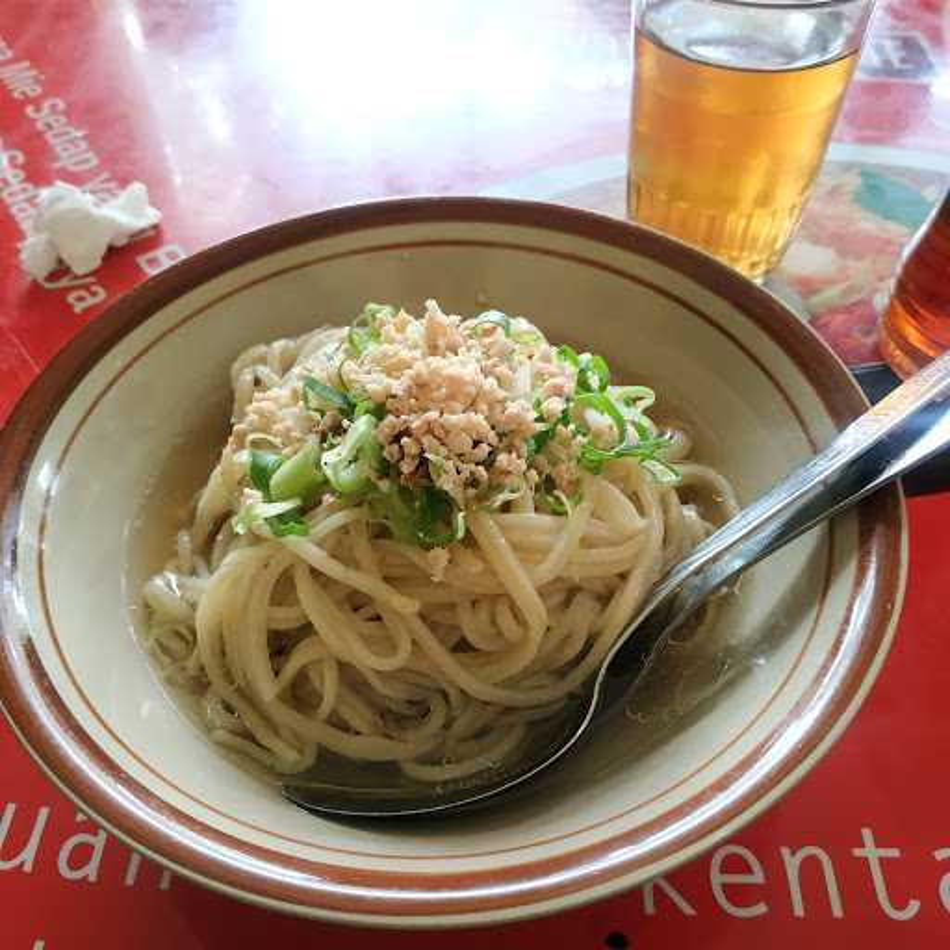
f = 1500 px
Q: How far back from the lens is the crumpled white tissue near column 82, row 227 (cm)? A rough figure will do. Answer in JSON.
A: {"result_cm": 44}
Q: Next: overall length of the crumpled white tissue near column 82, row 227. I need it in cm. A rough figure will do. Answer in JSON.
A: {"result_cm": 4}
